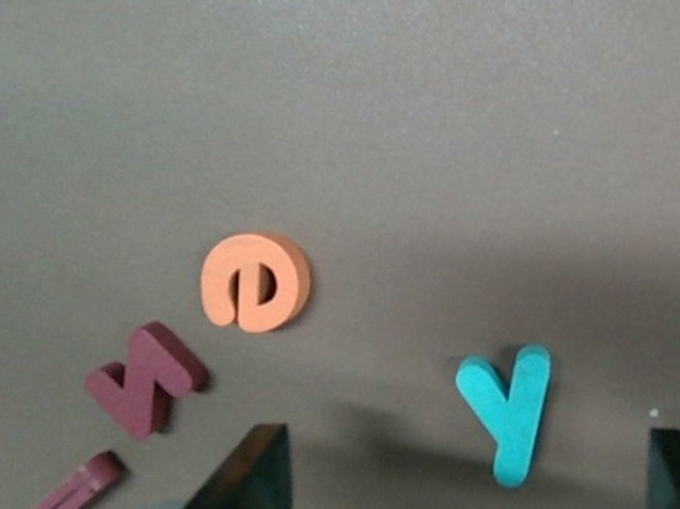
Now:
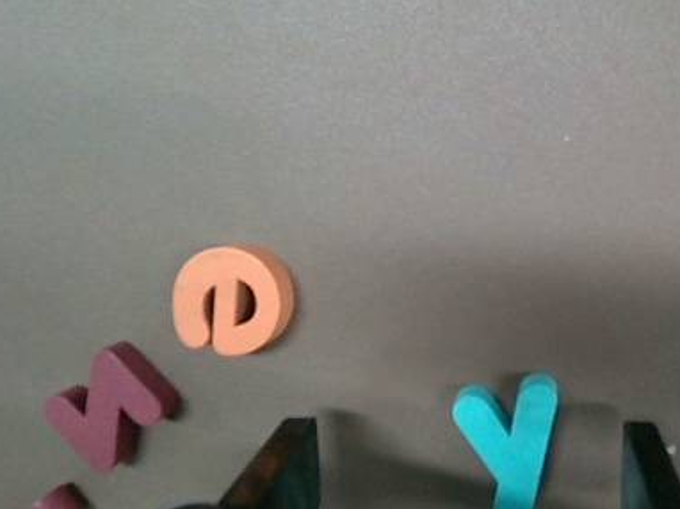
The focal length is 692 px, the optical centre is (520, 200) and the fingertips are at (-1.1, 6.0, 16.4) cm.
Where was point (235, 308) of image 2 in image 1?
[258, 289]
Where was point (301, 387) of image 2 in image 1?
[317, 360]
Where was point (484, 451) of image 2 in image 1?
[485, 415]
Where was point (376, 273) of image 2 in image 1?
[384, 256]
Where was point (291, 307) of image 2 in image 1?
[308, 288]
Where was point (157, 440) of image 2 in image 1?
[187, 411]
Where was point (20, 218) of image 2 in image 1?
[59, 210]
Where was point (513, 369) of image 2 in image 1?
[510, 341]
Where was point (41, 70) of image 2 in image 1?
[76, 75]
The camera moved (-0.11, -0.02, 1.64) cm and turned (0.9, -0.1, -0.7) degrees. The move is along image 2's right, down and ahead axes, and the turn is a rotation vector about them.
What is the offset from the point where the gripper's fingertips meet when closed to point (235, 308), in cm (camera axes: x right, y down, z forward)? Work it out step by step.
Match in image 1: (258, 289)
Lens distortion: small
Corrected for the turn = (258, 289) rotated by (-0.9, 0.1, 0.7) degrees = (258, 297)
Disparity in x = 258 - 235 = 23 px
Pixels from centre = 258 - 520 = -262 px
Depth = (focal length × move right - pixels from centre × move ahead) / disparity = (692 × (-0.11) - (-262) × 1.64) / 23 = (-76.12 - (-429.68)) / 23 = 353.56 / 23 = 15.4 cm
Right of the camera = (x - centre x) × depth / focal length = (235 - 520) × 15.4 / 692 = -6.3 cm
Down from the camera = (y - centre y) × depth / focal length = (308 - 200) × 15.4 / 692 = 2.4 cm
Offset = (right, down, depth) - fingertips = (-6.3, 2.4, 15.4) - (-1.1, 6.0, 16.4) = (-5.2, -3.6, -1.0) cm
Between the fingers? no
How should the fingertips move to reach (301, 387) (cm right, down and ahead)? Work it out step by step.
Match in image 1: (317, 360)
Lens distortion: small
Corrected for the turn = (317, 360) rotated by (-0.9, 0.1, 0.7) degrees = (316, 369)
Disparity in y = 369 - 387 = -18 px
Pixels from centre = 369 - 200 = 169 px
Depth = (focal length × move down - pixels from centre × move ahead) / disparity = (692 × (-0.02) - 169 × 1.64) / (-18) = (-13.84 - 277.16) / (-18) = -291 / (-18) = 16.2 cm
Right of the camera = (x - centre x) × depth / focal length = (301 - 520) × 16.2 / 692 = -5.1 cm
Down from the camera = (y - centre y) × depth / focal length = (387 - 200) × 16.2 / 692 = 4.4 cm
Offset = (right, down, depth) - fingertips = (-5.1, 4.4, 16.2) - (-1.1, 6.0, 16.4) = (-4.0, -1.6, -0.2) cm
Between the fingers? maybe
